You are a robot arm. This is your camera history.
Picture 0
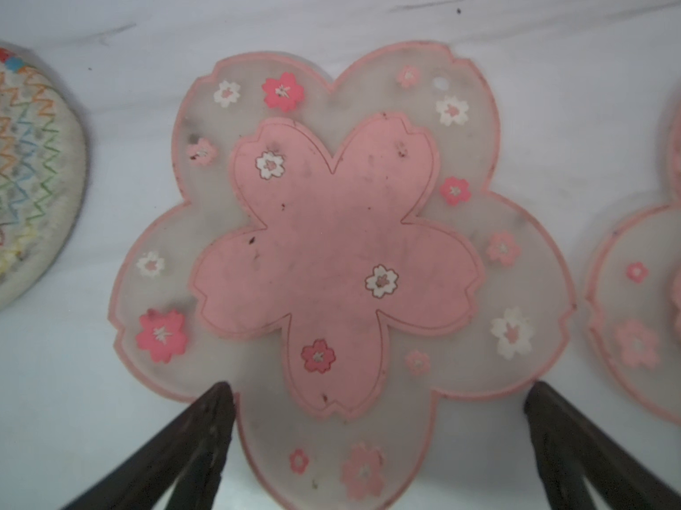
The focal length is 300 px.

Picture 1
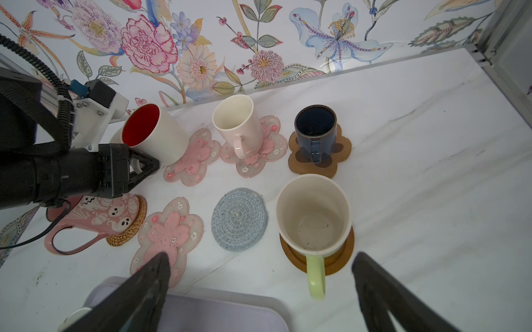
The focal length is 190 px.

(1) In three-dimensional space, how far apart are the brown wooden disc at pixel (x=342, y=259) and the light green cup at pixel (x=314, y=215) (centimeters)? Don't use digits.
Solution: Seven centimetres
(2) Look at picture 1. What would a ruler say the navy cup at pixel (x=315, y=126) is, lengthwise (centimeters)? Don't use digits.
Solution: Nine centimetres
